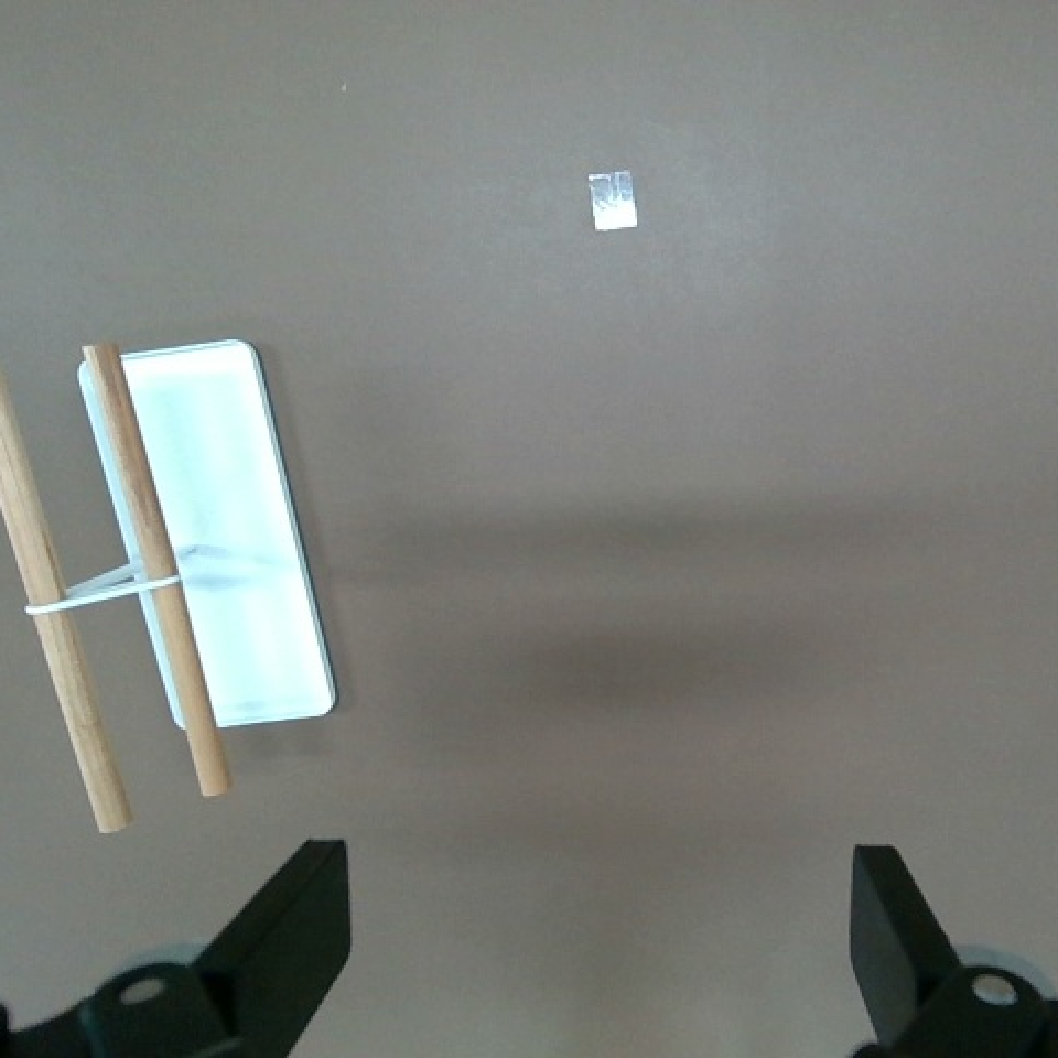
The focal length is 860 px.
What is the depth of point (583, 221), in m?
0.489
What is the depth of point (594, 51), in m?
0.469
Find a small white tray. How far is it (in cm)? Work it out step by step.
Position in the image: (201, 397)
Edge pixels: (186, 346), (279, 718)
Span in pixels = √((279 − 186)² + (718 − 346)²) = 383 px
True span ≈ 23.9 cm
Distance from the camera = focal length × true span / span in pixels = 860 × 23.9 / 383 = 53.7 cm
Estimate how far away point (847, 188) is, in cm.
48.4
